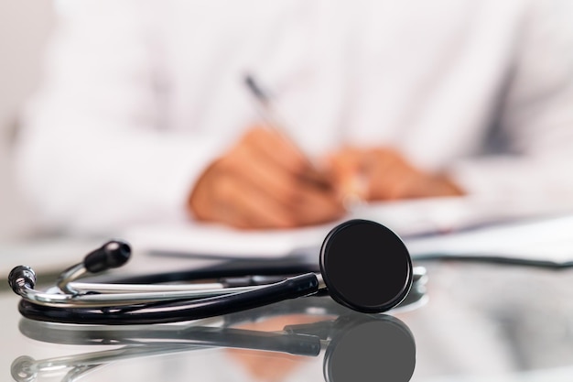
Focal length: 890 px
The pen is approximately 0.010 meters in width.
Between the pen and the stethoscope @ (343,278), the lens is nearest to the stethoscope.
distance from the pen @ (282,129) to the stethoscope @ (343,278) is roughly 0.344 meters
